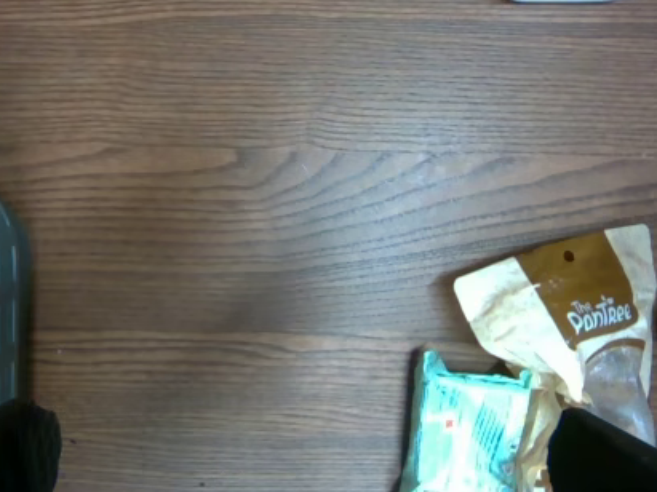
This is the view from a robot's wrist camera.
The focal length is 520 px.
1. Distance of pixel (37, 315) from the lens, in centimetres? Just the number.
33.2
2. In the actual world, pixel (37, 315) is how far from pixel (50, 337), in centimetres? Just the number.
1.7
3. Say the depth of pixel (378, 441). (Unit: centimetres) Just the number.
35.5
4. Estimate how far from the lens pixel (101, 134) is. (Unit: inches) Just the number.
13.1
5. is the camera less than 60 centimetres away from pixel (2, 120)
Yes
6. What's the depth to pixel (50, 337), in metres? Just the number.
0.333
